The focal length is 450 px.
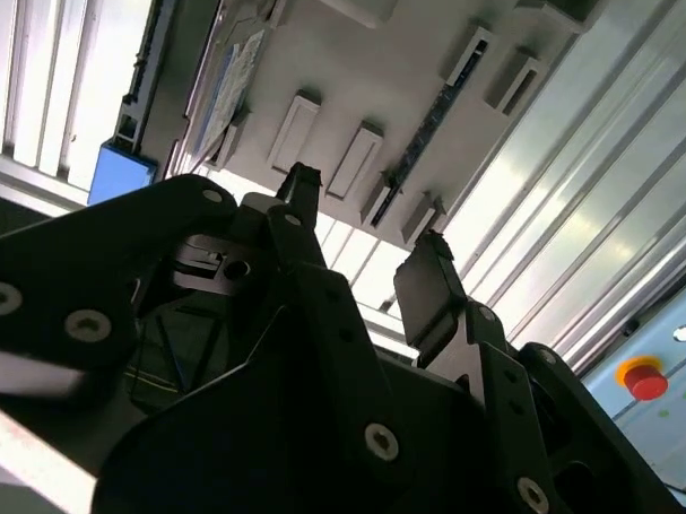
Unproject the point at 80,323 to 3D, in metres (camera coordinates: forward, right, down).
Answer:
(0.062, -0.037, 0.009)

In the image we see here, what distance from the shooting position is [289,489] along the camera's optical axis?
0.062 metres

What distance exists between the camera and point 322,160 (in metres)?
0.317

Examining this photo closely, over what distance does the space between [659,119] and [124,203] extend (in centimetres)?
35.3

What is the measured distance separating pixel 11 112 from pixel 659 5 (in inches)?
17.09

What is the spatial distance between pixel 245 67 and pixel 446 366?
19.8 centimetres

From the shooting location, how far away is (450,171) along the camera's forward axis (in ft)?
1.057

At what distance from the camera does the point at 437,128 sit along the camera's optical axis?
278 mm

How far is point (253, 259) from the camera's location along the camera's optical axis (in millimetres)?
102

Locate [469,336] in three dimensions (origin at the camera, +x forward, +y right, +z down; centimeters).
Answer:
(10.9, 3.1, 1.9)

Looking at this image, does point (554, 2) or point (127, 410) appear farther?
point (554, 2)

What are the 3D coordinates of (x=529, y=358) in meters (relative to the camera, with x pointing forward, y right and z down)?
(0.115, 0.048, 0.026)

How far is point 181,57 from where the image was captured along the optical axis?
0.147 meters

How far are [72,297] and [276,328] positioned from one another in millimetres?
38

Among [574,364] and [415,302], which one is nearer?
[415,302]

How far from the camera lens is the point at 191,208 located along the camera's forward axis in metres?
0.095

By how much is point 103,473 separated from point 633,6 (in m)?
0.352

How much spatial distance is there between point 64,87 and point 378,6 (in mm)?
256

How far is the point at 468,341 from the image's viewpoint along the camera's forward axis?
0.107 metres

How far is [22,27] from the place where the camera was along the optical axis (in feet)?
0.922

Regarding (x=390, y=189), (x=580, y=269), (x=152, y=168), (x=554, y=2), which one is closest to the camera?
(x=152, y=168)

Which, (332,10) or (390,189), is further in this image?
(390,189)

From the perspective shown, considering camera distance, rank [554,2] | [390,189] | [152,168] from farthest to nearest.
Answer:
[390,189] → [554,2] → [152,168]
